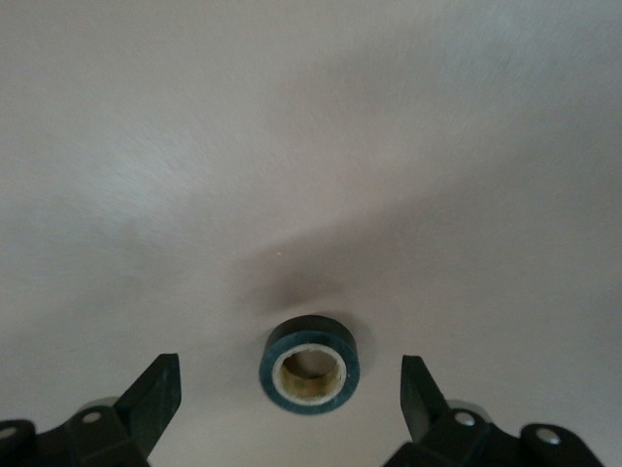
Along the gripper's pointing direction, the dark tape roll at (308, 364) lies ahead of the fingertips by 5 centimetres.
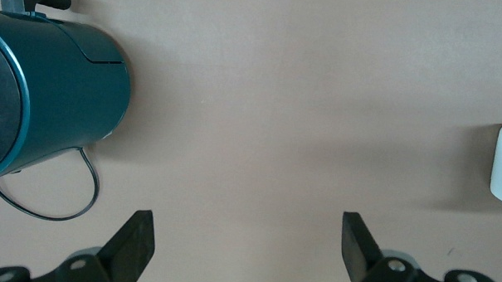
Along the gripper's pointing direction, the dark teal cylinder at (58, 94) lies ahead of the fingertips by 25 centimetres.
